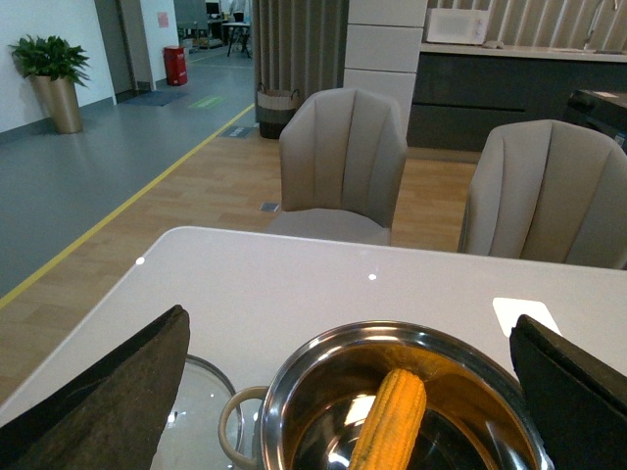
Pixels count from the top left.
[INFO] tool tip to the corn: 0.28m
[INFO] the pot at (477, 426) left-right relation to gripper: right
[INFO] vertical end effector jog to the pot at (477, 426) in wrist frame: 0.28m down
